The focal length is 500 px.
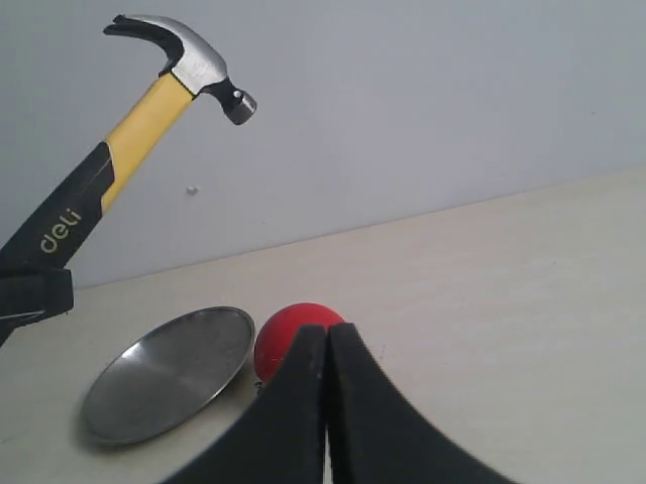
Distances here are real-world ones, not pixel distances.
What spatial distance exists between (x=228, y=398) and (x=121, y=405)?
13.0cm

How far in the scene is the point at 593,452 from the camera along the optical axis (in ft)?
1.035

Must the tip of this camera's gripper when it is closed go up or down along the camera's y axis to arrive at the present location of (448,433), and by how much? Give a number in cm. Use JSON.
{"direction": "down", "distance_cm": 11.9}

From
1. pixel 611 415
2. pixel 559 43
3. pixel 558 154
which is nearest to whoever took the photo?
pixel 611 415

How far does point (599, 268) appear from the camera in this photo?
0.466 m

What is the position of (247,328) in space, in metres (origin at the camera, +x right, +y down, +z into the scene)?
(-0.083, 0.119, 0.561)

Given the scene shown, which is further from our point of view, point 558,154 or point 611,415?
point 558,154

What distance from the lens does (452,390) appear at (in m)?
0.399

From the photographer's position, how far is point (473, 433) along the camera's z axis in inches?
14.12

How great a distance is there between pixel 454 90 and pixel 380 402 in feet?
1.854

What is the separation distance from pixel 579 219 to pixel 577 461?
1.003 feet

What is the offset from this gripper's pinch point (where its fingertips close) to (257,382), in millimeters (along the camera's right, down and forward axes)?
(-59, 110, 329)

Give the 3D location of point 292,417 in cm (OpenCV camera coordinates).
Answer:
(-0.5, 3.0, 7.7)

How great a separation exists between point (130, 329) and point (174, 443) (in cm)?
27.7

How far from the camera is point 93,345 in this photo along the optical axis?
69.8cm

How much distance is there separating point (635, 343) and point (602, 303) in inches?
2.13

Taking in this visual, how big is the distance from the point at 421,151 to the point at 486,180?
9.1 cm

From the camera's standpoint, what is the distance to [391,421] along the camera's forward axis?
0.249 feet

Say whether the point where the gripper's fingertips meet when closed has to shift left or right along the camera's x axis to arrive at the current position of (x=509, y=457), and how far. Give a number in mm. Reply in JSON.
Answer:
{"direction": "right", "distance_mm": 123}

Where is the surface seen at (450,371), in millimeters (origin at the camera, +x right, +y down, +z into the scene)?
(108, 124, 417)

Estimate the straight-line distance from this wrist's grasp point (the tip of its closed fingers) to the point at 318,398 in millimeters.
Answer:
35

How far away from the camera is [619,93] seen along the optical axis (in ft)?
1.826

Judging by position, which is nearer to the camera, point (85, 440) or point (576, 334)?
point (576, 334)

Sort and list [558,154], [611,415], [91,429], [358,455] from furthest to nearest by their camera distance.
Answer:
[558,154], [91,429], [611,415], [358,455]

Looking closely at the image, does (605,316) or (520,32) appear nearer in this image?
(605,316)

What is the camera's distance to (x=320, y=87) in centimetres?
62.7

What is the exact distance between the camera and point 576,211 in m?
0.564
